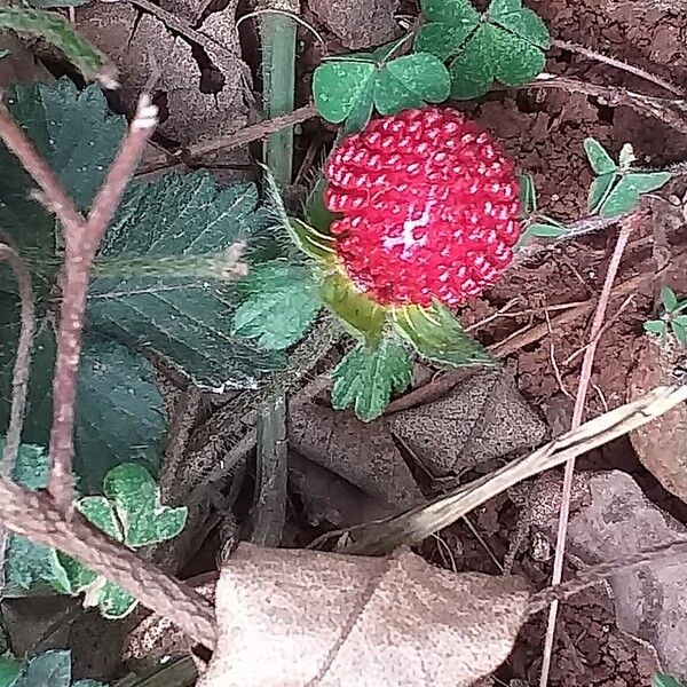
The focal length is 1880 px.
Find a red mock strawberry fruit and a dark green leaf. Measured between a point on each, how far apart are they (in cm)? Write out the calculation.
Red mock strawberry fruit: pixel (421, 208), depth ≈ 11.6 cm
Dark green leaf: pixel (184, 277), depth ≈ 12.3 cm
Gap across the image ≈ 1.6 cm
Depth gap = 12.3 - 11.6 = 0.7 cm
Total distance = √(gap across the image² + depth gap²) = √(1.6² + 0.7²) = 1.7 cm
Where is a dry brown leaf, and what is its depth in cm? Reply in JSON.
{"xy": [470, 425], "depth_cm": 13.5}
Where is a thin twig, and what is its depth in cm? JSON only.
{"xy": [574, 426], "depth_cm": 12.7}
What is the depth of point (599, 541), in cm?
13.3
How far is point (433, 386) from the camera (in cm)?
13.4
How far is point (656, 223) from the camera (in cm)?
13.0
